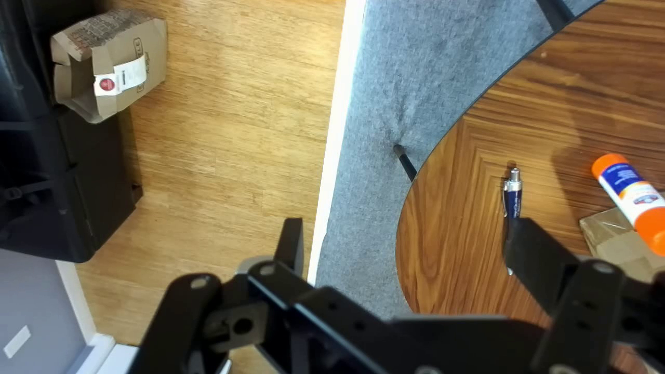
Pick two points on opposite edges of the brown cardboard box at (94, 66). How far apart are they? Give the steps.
Physical span ≈ 34.8 cm
Endpoints: (54, 70), (165, 61)
Span in the image = √((165 − 54)² + (70 − 61)²) = 111 px
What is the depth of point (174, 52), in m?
1.32
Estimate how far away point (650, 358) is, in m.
0.11
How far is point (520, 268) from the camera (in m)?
0.15
